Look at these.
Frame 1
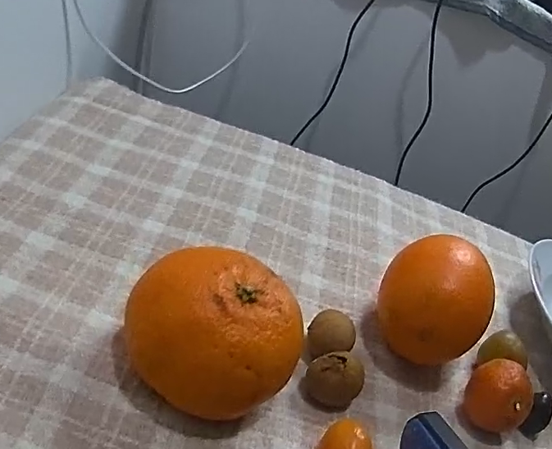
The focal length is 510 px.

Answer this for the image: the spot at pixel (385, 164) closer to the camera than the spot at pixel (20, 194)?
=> no
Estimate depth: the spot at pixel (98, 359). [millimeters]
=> ~201 millimeters
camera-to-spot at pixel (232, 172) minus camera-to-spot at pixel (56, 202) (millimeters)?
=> ~83 millimeters
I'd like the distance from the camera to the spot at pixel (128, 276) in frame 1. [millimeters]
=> ~247 millimeters
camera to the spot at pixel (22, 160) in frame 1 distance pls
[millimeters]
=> ~289 millimeters
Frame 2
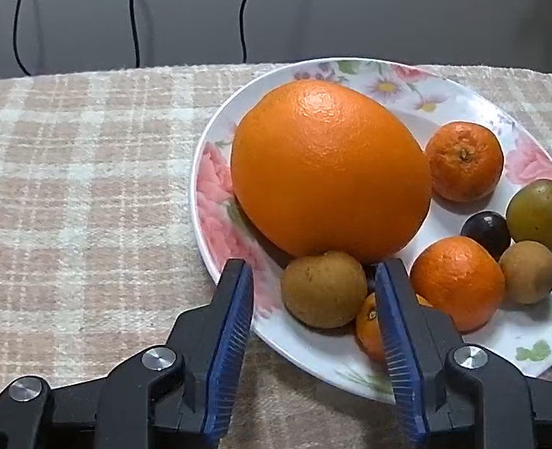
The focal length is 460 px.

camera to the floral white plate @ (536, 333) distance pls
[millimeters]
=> ~151 millimeters
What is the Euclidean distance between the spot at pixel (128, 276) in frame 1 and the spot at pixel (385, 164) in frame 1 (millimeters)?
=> ~437 millimeters
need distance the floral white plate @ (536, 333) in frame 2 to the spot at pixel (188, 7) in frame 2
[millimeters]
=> ~404 millimeters
